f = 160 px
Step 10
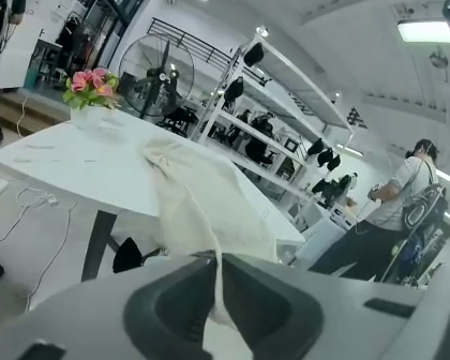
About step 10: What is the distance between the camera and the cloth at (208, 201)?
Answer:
1.2 ft.
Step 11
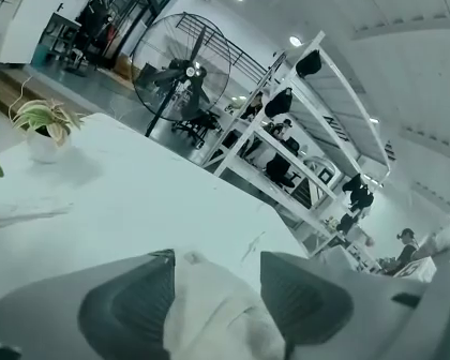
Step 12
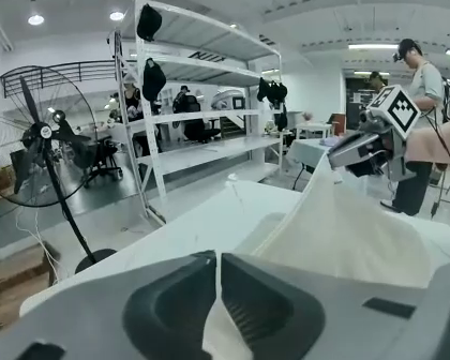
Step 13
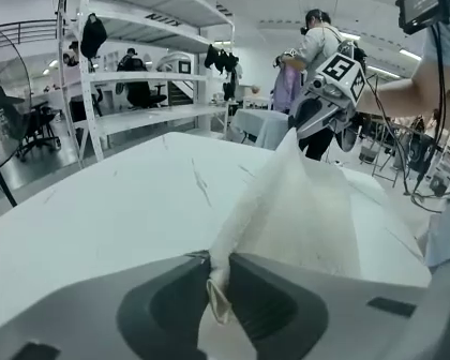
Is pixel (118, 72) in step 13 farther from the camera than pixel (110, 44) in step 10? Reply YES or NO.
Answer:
NO.
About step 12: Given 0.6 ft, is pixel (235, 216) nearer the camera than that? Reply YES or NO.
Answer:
NO.
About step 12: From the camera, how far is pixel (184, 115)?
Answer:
3.7 ft.
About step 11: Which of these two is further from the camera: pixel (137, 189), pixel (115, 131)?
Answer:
Pixel (115, 131).
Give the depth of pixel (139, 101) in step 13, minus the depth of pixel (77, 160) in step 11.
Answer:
6.9 ft.
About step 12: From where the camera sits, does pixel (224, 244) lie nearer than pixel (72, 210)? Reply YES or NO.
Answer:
YES.
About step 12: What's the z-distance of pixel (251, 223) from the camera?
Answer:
1.2 ft.
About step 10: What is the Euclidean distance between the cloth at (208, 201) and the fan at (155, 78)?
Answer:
4.7 ft.
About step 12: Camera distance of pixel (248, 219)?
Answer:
1.3 ft.
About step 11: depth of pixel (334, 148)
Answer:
5.2 ft.
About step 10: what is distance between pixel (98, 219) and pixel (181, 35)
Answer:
24.9 ft.
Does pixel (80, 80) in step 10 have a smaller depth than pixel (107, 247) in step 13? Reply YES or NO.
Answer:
NO.
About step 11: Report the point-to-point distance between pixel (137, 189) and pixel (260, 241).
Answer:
0.9 ft.
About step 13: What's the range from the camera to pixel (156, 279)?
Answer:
0.2 ft.
